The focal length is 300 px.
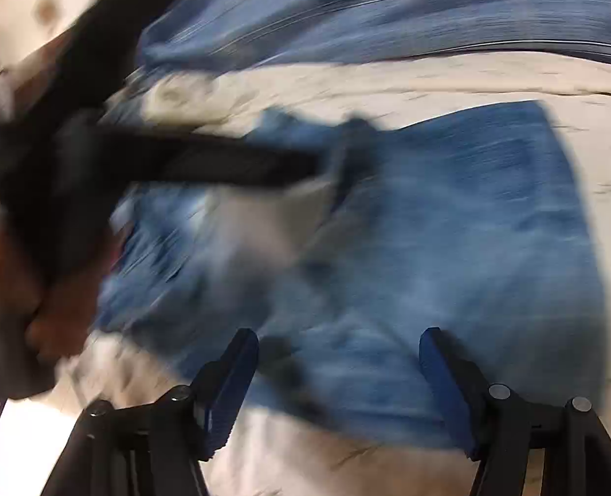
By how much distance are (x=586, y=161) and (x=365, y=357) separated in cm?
18.8

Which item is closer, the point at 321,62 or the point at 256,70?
the point at 321,62

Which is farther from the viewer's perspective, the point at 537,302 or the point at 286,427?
the point at 286,427

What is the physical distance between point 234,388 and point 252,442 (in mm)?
63

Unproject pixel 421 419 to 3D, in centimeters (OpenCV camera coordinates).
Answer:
(4.5, 6.9, 10.0)

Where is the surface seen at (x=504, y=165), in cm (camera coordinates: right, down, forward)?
(10.4, -4.5, 13.1)

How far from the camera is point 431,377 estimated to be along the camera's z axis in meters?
0.095

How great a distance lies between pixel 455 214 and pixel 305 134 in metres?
0.140

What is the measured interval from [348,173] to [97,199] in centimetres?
15.0

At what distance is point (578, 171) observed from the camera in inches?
4.99

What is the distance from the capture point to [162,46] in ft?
1.659

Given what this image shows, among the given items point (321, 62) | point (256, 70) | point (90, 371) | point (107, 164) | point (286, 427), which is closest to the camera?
point (107, 164)

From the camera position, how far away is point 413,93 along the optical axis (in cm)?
27.2

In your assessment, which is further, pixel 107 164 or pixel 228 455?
pixel 228 455

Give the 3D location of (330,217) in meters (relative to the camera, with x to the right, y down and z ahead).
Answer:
(0.015, -0.019, 0.183)

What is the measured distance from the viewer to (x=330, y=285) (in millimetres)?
155

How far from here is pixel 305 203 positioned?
194 mm

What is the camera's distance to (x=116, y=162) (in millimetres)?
70

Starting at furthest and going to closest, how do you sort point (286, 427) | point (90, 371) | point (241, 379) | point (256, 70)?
point (256, 70) > point (90, 371) > point (286, 427) > point (241, 379)

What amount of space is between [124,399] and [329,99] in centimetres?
37.6

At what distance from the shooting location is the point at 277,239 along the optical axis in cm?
18.6

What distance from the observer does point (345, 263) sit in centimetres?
15.7

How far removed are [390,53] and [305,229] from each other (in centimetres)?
31.4
